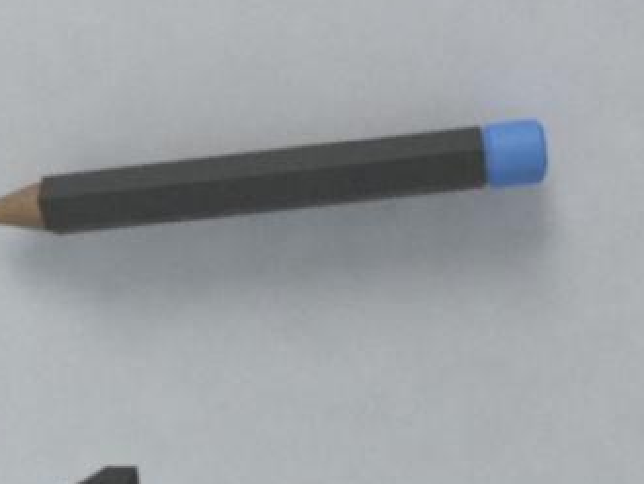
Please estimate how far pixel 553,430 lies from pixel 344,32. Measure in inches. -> Around 3.0 in.
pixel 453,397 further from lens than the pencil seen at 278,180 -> Yes.
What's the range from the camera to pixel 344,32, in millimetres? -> Around 122 mm.
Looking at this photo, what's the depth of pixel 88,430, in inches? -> Around 5.9 in.
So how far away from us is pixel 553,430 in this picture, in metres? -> Around 0.144 m.
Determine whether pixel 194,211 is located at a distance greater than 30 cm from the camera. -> No.
